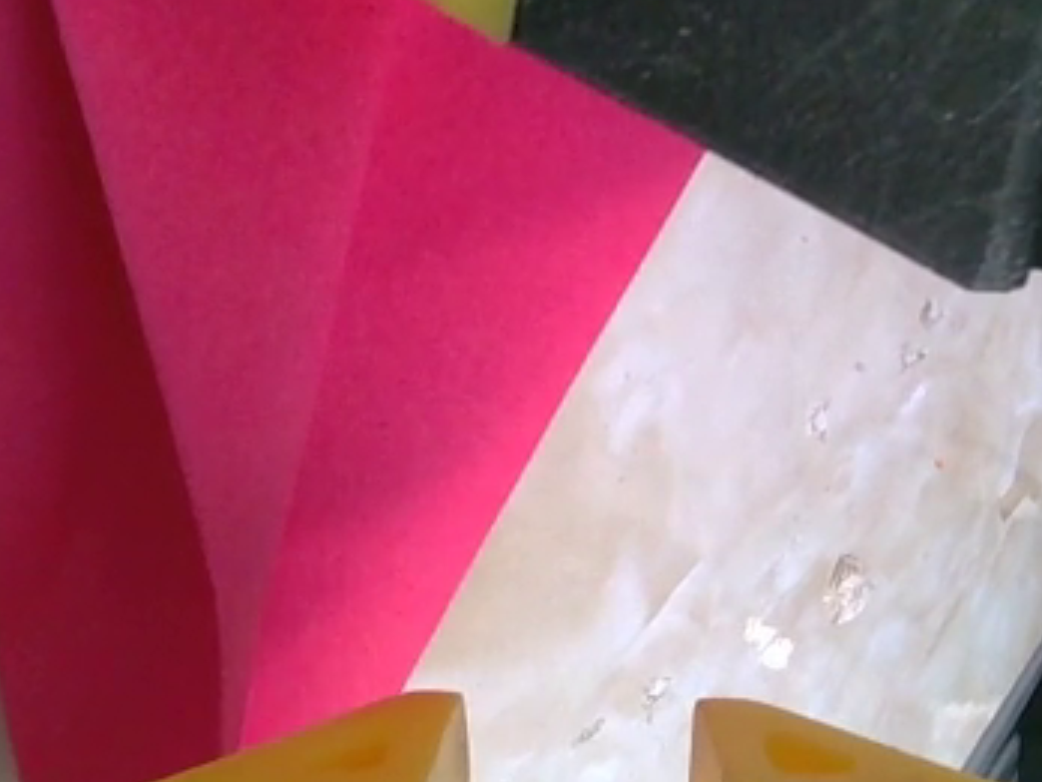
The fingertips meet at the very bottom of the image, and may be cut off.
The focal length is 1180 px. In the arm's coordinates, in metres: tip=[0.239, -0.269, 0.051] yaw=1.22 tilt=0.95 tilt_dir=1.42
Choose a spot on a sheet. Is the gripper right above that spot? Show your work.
Sheet: pixel (327, 253)
Where the gripper would land: (280, 607)
Error right in the image: about 0.008 m
Error up in the image: about 0.034 m
Image right, in the arm's axes = (cos(yaw), sin(yaw)) = (cos(1.22), sin(1.22)) = (0.344, 0.939)
Image up, in the arm's axes = (-sin(yaw), cos(yaw)) = (-0.939, 0.344)
Move = error right * image right + error up * image up = 0.008 * (0.344, 0.939) + 0.034 * (-0.939, 0.344) = (-0.029, 0.019) m
Goal = tip + move = (0.239, -0.269) + (-0.029, 0.019) = (0.210, -0.250) m
Length of the move = sqrt((-0.029)^2 + 0.019^2) = 0.035 m
Lined up (within 0.02 m)? 0.035 >= 0.02, so no
